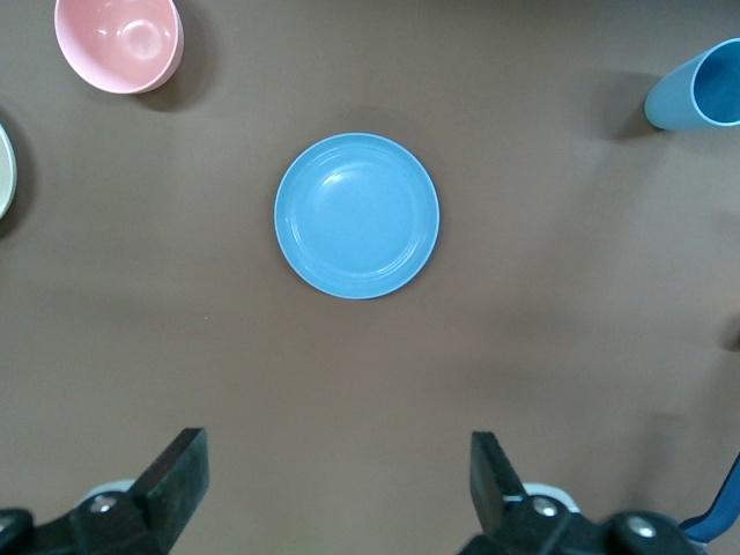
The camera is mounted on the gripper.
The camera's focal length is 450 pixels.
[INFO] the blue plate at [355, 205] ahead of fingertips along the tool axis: 40.6 cm
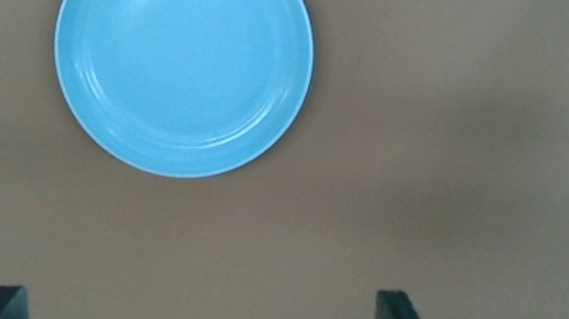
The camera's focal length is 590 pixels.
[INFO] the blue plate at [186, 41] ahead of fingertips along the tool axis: 31.7 cm
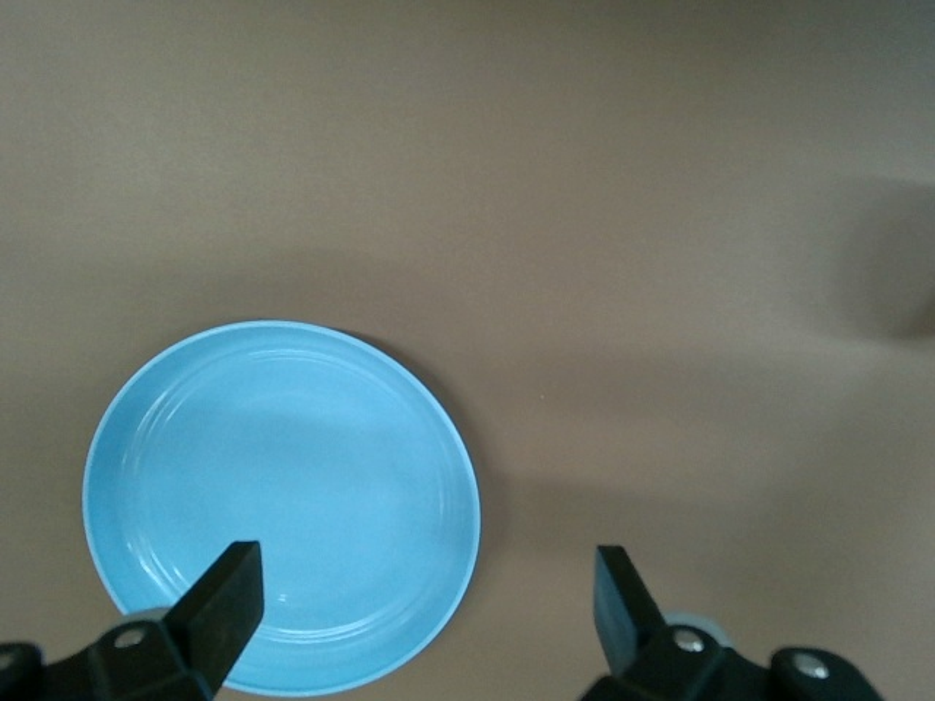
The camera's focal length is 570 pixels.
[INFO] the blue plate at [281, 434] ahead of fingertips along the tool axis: 13.2 cm
